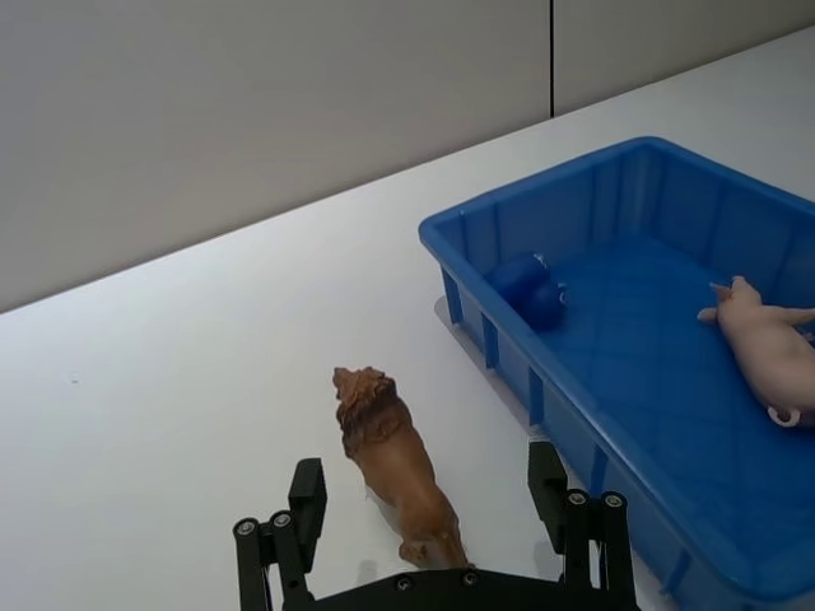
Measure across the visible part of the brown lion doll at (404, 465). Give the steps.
Real size ≈ 2.8 cm
Opposite edges: (365, 483), (428, 455)
Size in pixels = √((428 - 365)² + (483 - 455)²) = 69 px
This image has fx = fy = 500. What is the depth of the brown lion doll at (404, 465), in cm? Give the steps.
Depth = focal length × real size / size in pixels = 500 × 2.8 / 69 = 20.3 cm
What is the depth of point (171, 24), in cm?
38.6
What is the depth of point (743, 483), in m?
0.217
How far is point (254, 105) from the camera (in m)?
0.440
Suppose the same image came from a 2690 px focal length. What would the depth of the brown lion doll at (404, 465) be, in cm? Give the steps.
Depth = focal length × real size / size in pixels = 2690 × 2.8 / 69 = 109.2 cm
